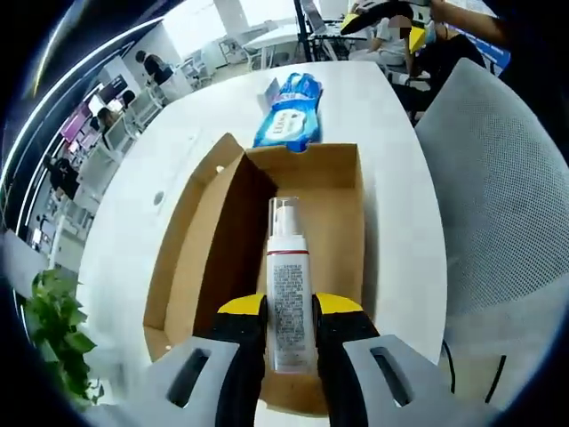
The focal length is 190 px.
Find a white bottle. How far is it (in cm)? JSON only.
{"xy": [289, 294], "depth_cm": 10.2}
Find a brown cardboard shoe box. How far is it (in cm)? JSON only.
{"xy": [200, 258], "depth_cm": 19.6}
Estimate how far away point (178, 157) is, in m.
0.453
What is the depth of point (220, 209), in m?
0.208
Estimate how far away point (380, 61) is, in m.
1.136
